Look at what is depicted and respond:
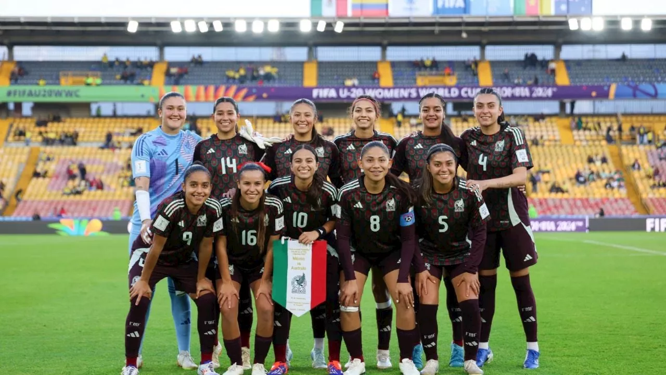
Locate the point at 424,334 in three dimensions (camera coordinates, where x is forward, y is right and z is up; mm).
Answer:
(5285, 693, -1115)

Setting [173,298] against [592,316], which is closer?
[173,298]

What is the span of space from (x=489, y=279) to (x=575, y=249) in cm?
1296

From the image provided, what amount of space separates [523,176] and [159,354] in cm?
347

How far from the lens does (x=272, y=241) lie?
5348 millimetres

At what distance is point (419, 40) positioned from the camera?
121 ft

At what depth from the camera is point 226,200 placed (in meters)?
5.49

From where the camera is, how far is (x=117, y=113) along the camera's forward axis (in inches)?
1451

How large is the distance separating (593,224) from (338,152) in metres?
22.0

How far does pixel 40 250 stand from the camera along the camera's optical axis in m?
18.2

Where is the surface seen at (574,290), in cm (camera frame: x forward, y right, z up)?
(1026, 355, -152)

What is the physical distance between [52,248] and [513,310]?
14248 mm

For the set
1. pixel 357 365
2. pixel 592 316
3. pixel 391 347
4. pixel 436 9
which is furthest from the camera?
pixel 436 9

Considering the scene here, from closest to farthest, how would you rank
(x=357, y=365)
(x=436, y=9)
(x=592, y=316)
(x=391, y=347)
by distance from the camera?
(x=357, y=365), (x=391, y=347), (x=592, y=316), (x=436, y=9)

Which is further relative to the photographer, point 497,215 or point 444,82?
point 444,82

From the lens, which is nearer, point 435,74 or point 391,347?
point 391,347

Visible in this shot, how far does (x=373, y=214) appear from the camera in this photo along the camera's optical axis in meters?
5.35

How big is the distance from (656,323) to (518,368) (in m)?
2.74

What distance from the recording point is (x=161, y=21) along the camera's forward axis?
114 feet

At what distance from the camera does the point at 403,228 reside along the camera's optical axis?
5305 millimetres

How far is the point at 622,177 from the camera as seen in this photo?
103 feet

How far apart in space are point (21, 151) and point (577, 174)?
85.7 ft

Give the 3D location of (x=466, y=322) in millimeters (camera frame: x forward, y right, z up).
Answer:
(5301, 1020, -1024)
